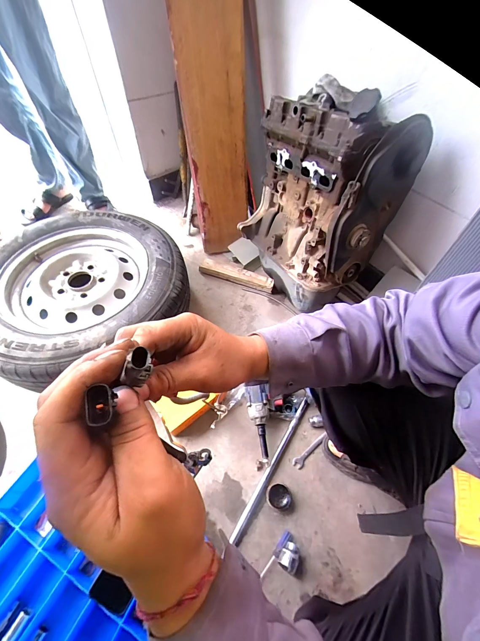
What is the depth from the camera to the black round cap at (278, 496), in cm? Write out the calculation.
Edge pixels: (280, 483), (280, 512)
Real size parallel to the image plane ≈ 6.9 cm
Size in pixels = 512 − 483 = 29 px
Focal length ≈ 280 px
Distance = focal length × real size ÷ size in pixels = 280 × 6.9 ÷ 29 = 66.6 cm
